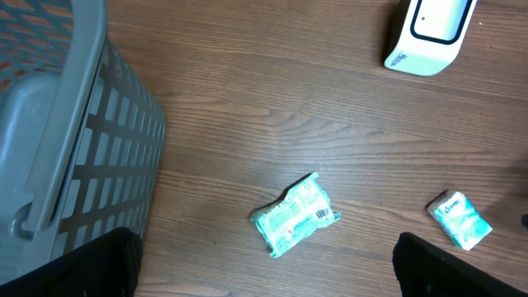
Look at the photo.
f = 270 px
How far am I from the grey basket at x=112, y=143, measured at the fingertips? Reply in plain English. -> The grey basket lies roughly 18.0 cm from the fingertips.
how far is the hand from the teal packet at x=289, y=219 at the finger tips
Reply in plain English. -> Distance from the fingertips to the teal packet at x=289, y=219: 29.9 cm.
